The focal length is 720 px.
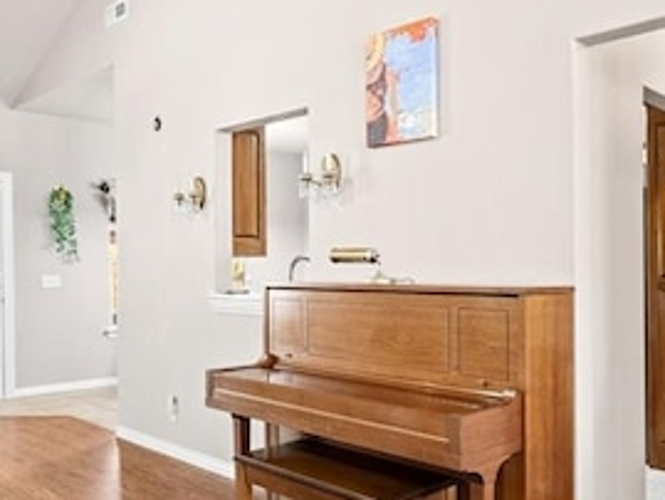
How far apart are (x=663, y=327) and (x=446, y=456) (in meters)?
2.47

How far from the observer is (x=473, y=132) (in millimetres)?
2843

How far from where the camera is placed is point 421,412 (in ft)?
7.36

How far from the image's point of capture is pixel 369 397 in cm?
257

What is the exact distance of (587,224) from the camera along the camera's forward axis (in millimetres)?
2532

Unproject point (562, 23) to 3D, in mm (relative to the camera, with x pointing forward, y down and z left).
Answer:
(2551, -789, -822)

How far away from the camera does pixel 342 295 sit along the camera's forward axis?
9.84 feet

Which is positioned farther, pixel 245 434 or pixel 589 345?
pixel 245 434

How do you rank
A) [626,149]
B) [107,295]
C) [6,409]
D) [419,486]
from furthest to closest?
1. [107,295]
2. [6,409]
3. [626,149]
4. [419,486]

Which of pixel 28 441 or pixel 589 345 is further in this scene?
pixel 28 441

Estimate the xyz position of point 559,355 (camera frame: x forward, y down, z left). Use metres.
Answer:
(2.42, 0.37, -0.80)

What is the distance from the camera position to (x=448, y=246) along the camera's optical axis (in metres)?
2.91

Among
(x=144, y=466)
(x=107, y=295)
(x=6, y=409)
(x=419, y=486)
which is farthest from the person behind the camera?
(x=107, y=295)

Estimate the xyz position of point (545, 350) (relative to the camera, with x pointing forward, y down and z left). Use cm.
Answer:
(235, 34, -73)

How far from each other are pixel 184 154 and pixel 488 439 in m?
3.16

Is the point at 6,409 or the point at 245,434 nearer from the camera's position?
the point at 245,434

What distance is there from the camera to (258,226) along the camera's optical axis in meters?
4.68

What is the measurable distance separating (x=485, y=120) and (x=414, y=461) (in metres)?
1.32

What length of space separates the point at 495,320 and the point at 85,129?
6.18 metres

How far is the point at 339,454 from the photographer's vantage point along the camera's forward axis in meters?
2.83

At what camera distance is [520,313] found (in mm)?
2285

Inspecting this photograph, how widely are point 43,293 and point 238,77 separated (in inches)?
158

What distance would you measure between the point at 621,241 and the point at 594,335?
478 millimetres
